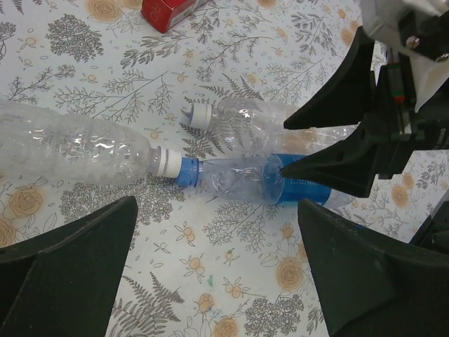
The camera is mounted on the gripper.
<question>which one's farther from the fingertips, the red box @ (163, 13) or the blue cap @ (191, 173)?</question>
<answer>the red box</answer>
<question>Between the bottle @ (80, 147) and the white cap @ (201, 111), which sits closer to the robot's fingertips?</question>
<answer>the bottle</answer>
